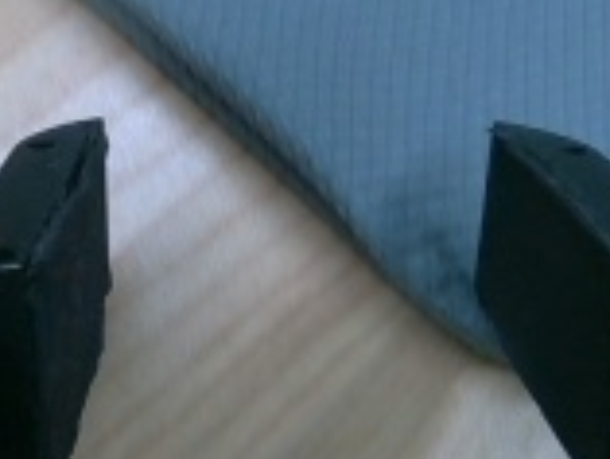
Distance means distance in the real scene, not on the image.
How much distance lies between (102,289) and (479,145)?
0.054 metres

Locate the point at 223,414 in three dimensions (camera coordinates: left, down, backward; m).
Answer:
(0.011, 0.023, -0.109)

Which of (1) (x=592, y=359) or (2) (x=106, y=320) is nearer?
(1) (x=592, y=359)

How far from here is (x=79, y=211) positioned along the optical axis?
0.267 feet

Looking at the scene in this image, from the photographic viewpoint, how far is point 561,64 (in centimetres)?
13.5

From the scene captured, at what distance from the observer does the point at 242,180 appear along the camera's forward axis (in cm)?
12.1

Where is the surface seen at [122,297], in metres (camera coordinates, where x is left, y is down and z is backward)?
(0.025, 0.009, -0.112)

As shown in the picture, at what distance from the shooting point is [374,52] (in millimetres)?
130

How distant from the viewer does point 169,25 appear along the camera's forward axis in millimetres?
124

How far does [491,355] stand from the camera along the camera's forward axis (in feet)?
0.386

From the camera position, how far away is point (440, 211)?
115 mm

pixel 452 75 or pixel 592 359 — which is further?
pixel 452 75

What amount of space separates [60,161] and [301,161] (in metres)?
0.044

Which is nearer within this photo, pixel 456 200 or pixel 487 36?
pixel 456 200

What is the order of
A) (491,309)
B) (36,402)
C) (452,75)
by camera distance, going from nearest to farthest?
(36,402)
(491,309)
(452,75)

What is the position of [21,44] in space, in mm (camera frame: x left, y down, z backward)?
(44, -28, -124)

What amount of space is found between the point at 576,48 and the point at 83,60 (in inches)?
3.06

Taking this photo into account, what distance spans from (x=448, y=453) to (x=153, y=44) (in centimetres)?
7.1

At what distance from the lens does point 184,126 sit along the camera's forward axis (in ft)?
0.404

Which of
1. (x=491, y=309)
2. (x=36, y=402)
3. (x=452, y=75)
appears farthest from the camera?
(x=452, y=75)

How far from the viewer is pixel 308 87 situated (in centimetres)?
12.5

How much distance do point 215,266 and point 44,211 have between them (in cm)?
4.3

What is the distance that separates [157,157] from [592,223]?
0.210 feet
